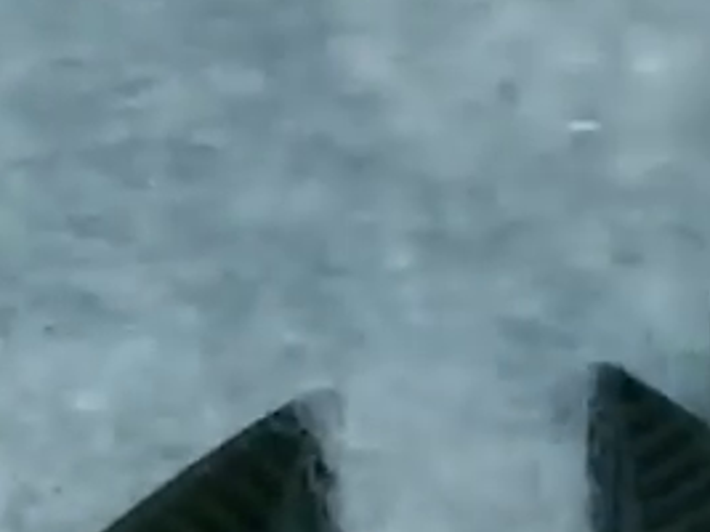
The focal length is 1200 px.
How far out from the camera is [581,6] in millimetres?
103

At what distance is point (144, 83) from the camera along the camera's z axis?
0.110m

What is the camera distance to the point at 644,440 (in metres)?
0.112

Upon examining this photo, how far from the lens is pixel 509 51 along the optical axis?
0.105m

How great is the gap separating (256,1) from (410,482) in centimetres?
5.2

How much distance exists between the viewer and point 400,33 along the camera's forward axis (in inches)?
4.16

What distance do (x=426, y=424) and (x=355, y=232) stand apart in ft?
0.072

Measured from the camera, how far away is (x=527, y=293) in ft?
0.376

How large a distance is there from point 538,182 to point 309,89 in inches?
0.89

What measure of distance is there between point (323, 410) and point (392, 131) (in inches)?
1.21

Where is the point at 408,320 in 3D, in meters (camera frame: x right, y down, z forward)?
(0.005, 0.005, 0.117)

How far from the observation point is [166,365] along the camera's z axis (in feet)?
0.401

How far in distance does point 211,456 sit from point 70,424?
1.7cm

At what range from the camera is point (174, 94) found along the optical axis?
0.362 ft

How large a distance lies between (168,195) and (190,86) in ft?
0.036

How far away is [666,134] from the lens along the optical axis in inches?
4.20

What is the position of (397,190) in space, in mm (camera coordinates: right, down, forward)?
(4, -7, 112)

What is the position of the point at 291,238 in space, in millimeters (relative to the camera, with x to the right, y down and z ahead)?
(-6, -3, 115)
